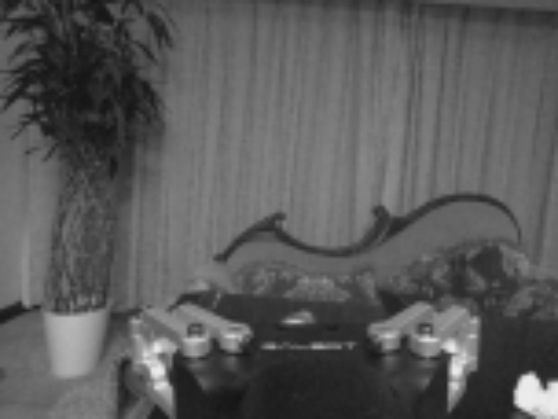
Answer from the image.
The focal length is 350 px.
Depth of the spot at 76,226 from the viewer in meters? 1.77
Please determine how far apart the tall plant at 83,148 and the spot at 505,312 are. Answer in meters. 2.10
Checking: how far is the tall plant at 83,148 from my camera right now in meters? 1.69
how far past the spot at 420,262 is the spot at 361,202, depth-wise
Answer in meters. 0.70
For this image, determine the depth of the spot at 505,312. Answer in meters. 1.47
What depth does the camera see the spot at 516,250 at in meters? 1.63
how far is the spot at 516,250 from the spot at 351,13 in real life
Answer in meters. 1.80
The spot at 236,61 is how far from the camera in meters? 2.33
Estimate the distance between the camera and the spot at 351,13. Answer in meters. 2.31
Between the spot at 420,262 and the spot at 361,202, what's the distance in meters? 0.78
